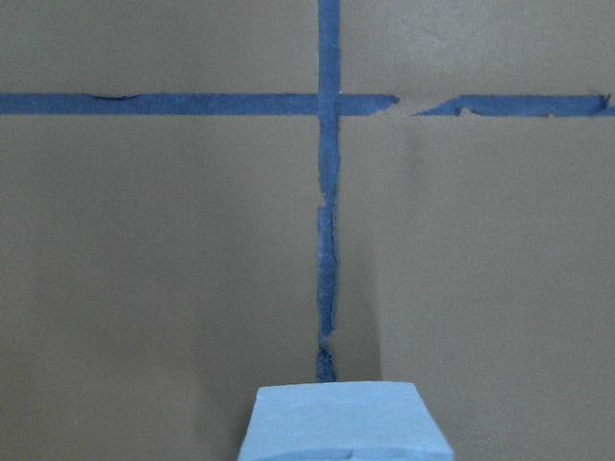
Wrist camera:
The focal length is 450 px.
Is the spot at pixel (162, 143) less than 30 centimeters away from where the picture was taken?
yes
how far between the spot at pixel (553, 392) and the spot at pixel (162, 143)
roughly 210 millimeters
